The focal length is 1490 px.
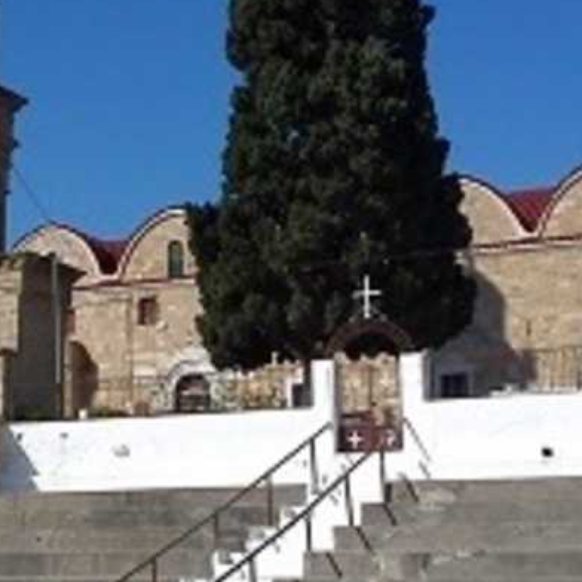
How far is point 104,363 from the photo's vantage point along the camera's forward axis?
130ft

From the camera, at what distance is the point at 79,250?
4126 cm

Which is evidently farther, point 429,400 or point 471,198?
point 471,198

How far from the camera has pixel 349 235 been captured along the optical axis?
24.1 metres

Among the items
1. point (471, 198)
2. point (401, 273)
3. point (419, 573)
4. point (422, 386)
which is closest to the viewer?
point (419, 573)

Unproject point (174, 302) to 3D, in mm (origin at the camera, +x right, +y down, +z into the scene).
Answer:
(-3037, 292, 38883)

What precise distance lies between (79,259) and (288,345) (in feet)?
58.0

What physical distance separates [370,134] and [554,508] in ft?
28.3

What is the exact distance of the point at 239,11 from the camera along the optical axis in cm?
2573

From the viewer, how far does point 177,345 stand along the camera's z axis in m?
38.6

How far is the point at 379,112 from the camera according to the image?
24.2 metres

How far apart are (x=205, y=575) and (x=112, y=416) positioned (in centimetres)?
676

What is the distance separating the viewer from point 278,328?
24290 mm

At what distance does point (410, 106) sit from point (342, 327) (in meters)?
4.32

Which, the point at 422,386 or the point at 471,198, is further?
the point at 471,198

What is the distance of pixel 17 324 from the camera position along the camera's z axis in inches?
1168

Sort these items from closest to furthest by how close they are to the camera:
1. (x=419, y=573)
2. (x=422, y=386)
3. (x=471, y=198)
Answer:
1. (x=419, y=573)
2. (x=422, y=386)
3. (x=471, y=198)

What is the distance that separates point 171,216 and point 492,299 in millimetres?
9078

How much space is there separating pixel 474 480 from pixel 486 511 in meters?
1.56

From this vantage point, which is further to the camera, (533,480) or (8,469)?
(8,469)

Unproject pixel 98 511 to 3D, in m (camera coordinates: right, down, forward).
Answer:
(-2.56, 2.94, 19.90)

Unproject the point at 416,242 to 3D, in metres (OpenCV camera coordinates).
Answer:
(2.03, -0.79, 24.42)

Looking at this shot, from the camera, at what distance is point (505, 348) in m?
35.6
